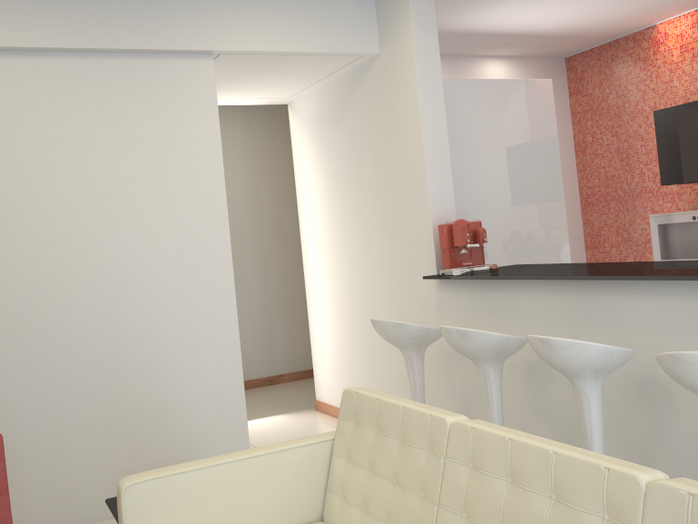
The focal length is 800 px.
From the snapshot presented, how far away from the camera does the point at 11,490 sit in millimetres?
4628

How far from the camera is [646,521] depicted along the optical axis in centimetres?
168

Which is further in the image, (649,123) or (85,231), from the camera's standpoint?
(649,123)

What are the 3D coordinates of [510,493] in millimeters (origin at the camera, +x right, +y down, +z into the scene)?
(420, 599, 2109)

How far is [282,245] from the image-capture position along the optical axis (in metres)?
8.96

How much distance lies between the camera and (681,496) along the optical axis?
162cm

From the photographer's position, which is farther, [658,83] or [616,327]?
[658,83]

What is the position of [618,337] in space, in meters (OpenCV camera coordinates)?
(1.25, 0.35, 3.71)

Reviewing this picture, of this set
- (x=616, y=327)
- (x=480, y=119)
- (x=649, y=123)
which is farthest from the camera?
(x=649, y=123)

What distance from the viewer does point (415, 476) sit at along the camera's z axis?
8.32ft

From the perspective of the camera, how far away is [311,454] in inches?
121

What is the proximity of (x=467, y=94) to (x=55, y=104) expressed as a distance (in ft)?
8.72

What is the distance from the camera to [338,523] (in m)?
2.96

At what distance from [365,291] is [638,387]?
9.17 feet

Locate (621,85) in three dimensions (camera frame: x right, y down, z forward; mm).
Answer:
(2656, -1715, 7662)

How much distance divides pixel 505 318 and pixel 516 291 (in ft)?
0.67

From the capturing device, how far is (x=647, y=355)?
356cm

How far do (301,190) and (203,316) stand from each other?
7.57ft

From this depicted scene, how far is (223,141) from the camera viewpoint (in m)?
8.70

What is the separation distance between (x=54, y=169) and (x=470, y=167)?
105 inches

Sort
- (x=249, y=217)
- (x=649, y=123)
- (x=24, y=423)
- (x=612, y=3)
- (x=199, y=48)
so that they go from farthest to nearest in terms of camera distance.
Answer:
1. (x=249, y=217)
2. (x=649, y=123)
3. (x=612, y=3)
4. (x=199, y=48)
5. (x=24, y=423)

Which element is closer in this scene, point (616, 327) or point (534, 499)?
point (534, 499)

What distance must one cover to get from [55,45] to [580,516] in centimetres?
402
